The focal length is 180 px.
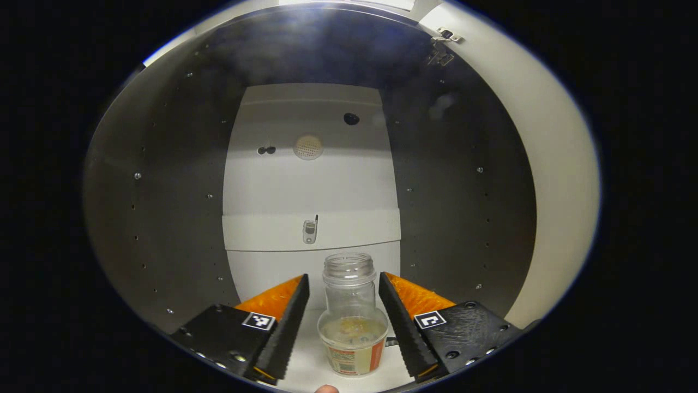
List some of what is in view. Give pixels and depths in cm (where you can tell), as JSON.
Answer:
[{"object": "bottle", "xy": [353, 322], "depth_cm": 10.6}, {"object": "cabinet", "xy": [163, 180]}]

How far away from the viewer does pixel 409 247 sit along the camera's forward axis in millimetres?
303

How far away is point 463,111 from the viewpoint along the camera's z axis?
15.2cm

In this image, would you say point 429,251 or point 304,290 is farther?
point 429,251

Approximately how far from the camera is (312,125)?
328mm

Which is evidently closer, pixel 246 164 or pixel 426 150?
pixel 426 150

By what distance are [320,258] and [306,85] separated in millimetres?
441

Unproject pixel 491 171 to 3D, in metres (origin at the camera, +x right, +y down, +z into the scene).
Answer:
(0.150, -0.031, 0.133)

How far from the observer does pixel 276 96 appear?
319 mm

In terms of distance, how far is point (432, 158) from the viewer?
230 mm

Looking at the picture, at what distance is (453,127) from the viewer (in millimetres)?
176

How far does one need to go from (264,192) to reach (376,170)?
0.22m

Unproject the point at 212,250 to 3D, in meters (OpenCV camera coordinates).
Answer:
(-0.225, 0.100, 0.216)

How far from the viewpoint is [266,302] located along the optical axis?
90mm

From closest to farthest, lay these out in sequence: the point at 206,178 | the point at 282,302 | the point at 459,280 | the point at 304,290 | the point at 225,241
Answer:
the point at 282,302, the point at 304,290, the point at 459,280, the point at 206,178, the point at 225,241

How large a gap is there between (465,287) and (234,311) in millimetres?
244

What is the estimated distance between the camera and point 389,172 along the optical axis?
0.35 meters

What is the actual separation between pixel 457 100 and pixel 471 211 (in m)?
0.16
